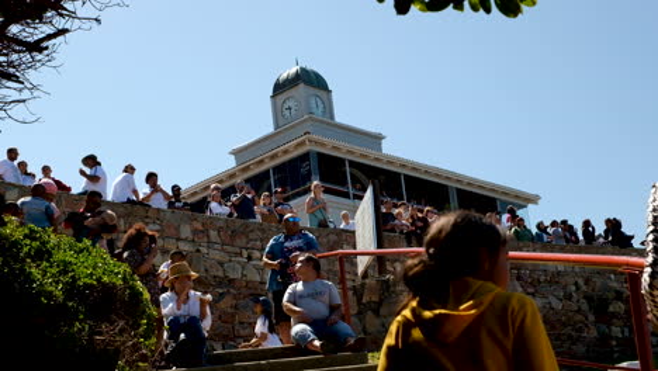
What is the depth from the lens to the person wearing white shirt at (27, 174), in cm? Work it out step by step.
Edge pixels: (23, 160), (30, 185)
Actual span across the view ≈ 37.9 cm
Span in the image = √((30 − 23)² + (185 − 160)²) = 26 px
Focal length ≈ 1110 px
Distance = focal length × actual span / span in the image = 1110 × 37.9 / 26 = 1618.0 cm
